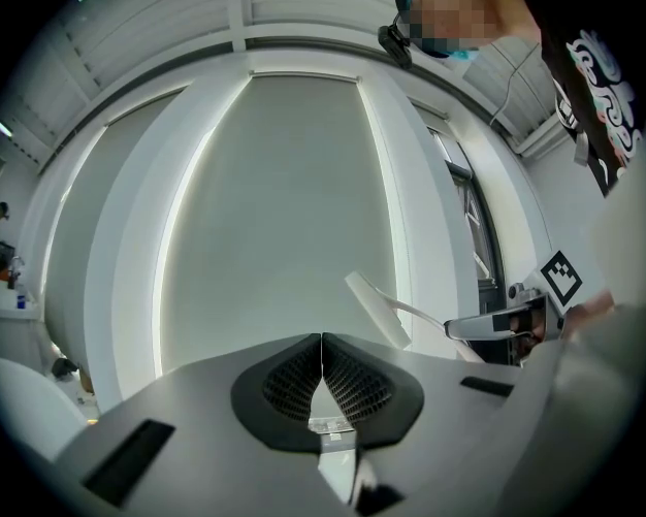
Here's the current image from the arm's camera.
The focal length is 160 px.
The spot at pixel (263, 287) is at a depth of 44.1 cm.
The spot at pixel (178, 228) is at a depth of 43.8 cm.
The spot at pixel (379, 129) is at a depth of 61.4 cm.
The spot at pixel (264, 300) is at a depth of 43.4 cm.
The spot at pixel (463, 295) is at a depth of 29.1 cm.
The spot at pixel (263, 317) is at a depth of 42.4 cm.
